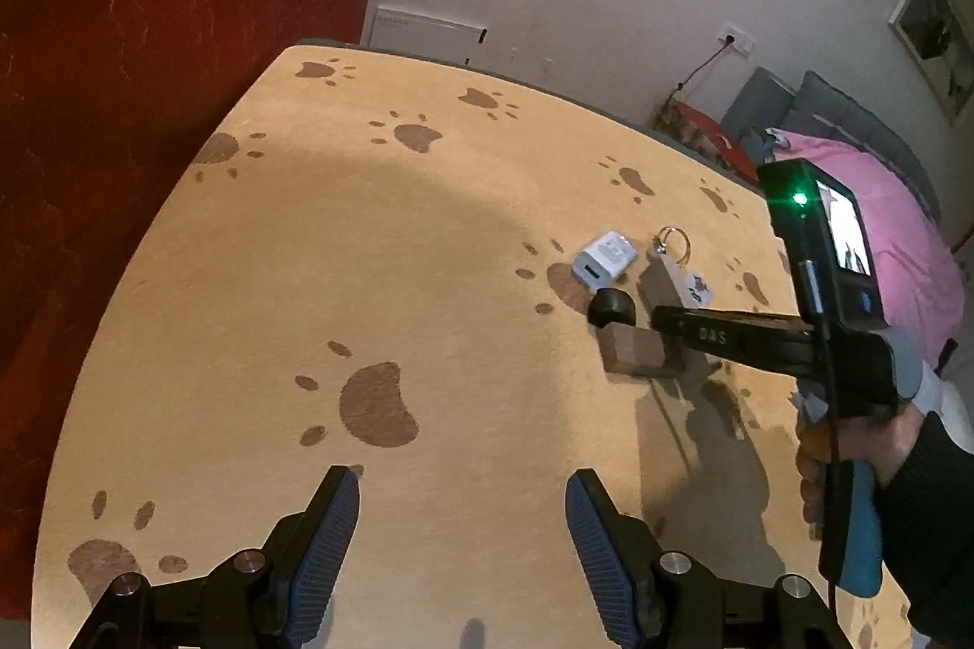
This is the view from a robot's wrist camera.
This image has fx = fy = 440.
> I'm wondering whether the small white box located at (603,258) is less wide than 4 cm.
Yep
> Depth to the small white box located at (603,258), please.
27.8 cm
